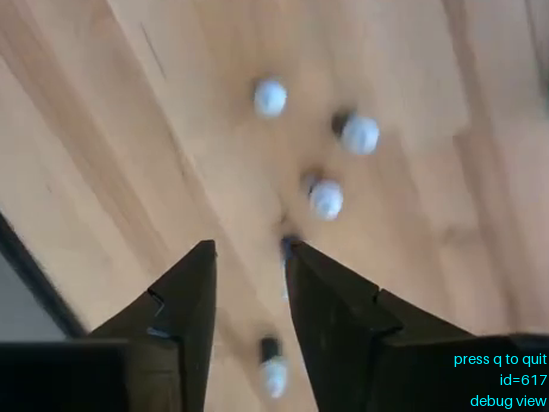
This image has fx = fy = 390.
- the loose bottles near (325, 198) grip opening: 2.0 cm.
